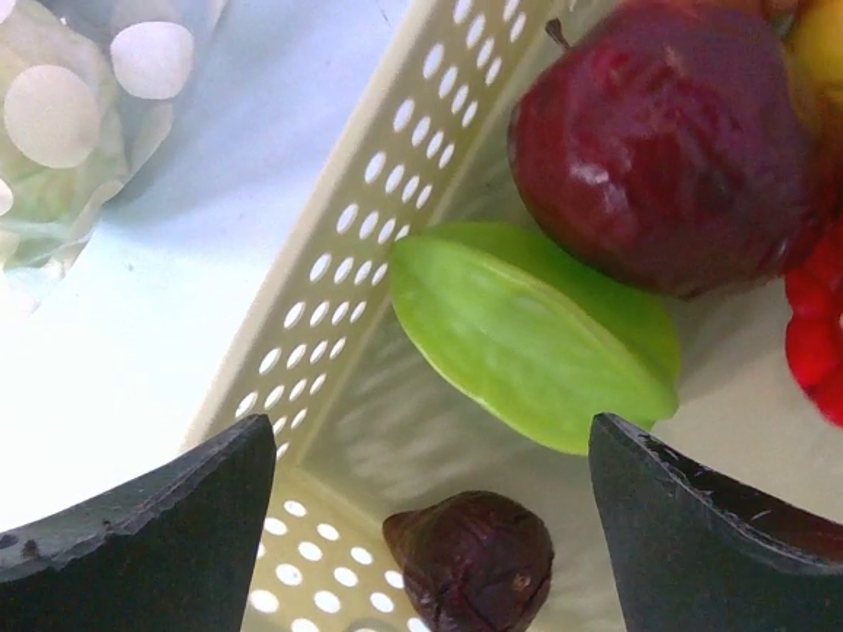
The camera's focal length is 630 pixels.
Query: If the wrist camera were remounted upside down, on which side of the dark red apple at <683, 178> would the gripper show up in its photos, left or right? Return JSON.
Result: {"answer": "right"}
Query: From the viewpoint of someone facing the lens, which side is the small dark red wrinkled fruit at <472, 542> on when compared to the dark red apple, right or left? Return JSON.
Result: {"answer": "right"}
